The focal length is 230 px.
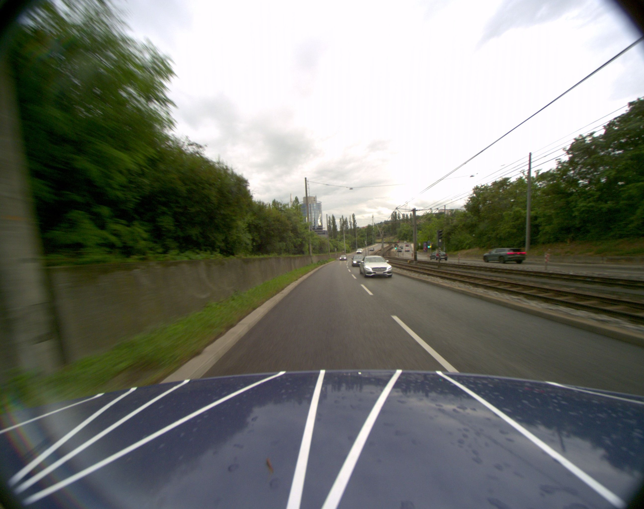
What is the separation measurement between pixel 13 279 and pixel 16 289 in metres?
0.11

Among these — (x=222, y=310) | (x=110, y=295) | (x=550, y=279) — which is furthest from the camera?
(x=550, y=279)

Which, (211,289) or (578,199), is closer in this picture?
(211,289)

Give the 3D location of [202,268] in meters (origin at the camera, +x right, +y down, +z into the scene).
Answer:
(-3.22, 0.31, 6.02)

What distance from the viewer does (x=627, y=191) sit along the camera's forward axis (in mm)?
17795

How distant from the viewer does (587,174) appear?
65.8ft

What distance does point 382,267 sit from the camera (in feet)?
51.5

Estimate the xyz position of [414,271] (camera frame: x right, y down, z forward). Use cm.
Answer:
(737, 115, 1834)

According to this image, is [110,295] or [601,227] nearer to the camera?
[110,295]

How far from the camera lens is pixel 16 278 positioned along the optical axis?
2.37 m

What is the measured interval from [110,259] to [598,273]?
72.1ft

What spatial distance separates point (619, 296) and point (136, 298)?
12.8 meters

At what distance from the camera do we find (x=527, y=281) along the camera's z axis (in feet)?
33.7

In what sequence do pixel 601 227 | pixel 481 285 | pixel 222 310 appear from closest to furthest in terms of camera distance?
1. pixel 222 310
2. pixel 481 285
3. pixel 601 227

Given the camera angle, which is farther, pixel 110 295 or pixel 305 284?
pixel 305 284

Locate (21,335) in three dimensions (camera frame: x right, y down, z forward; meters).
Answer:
(-3.17, 0.82, 2.38)

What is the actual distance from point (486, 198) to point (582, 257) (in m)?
20.1

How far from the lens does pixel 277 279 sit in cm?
1280

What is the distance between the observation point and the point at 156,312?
14.0 ft

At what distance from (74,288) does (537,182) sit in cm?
5796

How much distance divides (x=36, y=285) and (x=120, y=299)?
1.04m

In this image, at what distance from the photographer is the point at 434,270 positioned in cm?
1817

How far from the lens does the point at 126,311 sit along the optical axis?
3655 mm
